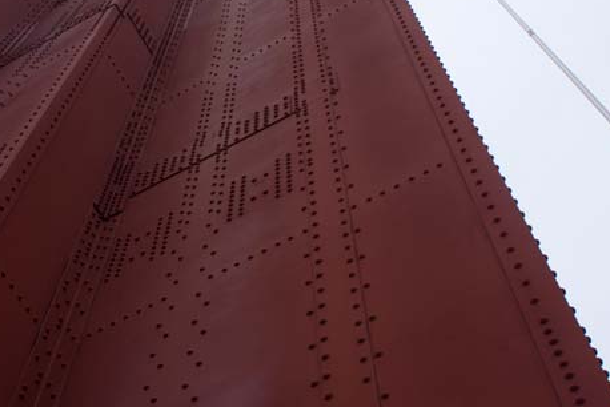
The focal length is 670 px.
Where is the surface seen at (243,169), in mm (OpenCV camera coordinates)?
(-478, -264, 5083)

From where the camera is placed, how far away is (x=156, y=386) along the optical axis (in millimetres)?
3749

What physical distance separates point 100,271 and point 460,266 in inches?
108

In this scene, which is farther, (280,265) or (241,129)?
(241,129)

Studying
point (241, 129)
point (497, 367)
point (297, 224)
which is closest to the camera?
point (497, 367)

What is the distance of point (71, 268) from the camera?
487 centimetres

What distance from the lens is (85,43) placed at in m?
6.50

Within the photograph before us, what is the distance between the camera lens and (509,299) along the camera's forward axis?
10.2 ft

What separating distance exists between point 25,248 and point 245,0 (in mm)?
5176

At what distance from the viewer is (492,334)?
300 centimetres

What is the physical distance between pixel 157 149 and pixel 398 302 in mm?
3580

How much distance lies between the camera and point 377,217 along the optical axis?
3939mm

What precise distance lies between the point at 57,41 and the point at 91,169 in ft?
8.77

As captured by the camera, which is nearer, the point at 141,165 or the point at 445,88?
the point at 445,88

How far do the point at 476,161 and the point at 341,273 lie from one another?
980 mm

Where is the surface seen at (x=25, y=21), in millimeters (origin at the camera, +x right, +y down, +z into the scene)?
(-4423, -2877, 9947)

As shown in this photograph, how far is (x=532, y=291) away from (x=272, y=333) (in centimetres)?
128

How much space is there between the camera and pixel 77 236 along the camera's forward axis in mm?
5110

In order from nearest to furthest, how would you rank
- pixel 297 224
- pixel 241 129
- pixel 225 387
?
pixel 225 387, pixel 297 224, pixel 241 129

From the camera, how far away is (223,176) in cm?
519

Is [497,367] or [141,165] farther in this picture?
[141,165]

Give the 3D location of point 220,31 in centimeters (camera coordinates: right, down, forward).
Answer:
(-104, -214, 808)

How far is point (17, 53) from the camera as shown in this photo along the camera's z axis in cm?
825
